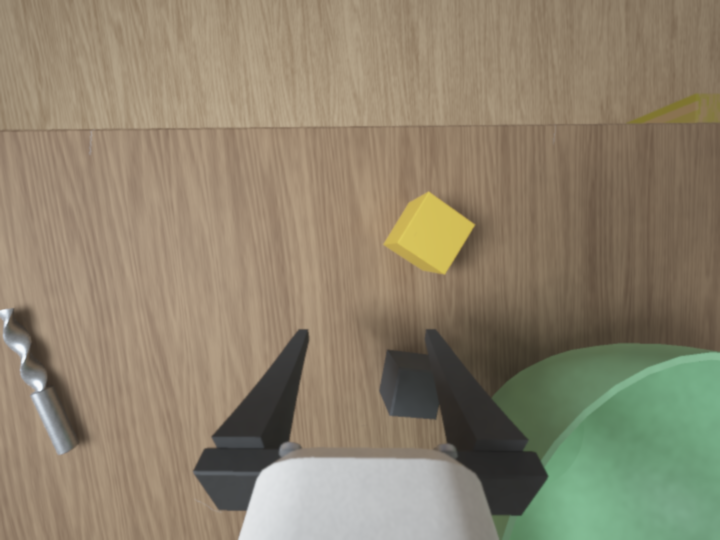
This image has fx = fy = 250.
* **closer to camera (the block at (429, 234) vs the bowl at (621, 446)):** The block
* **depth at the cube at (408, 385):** 5.3 inches
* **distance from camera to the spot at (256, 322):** 5.8 inches
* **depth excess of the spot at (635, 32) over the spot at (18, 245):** 37.6 inches
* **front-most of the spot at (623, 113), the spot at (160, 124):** The spot at (160, 124)
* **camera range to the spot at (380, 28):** 36.3 inches
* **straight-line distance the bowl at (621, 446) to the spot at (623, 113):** 61.2 inches
